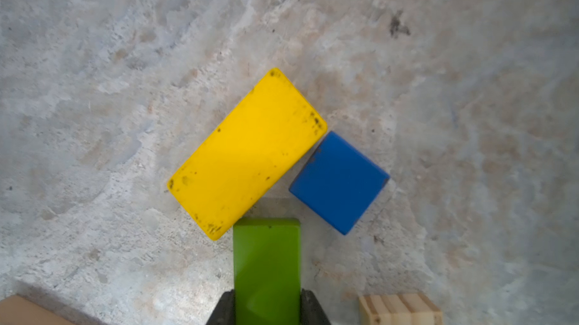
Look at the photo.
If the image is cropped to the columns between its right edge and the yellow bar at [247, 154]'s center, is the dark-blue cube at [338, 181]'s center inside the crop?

yes

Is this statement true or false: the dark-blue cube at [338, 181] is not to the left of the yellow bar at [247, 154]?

true

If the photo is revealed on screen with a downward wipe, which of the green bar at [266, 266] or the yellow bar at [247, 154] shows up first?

the yellow bar

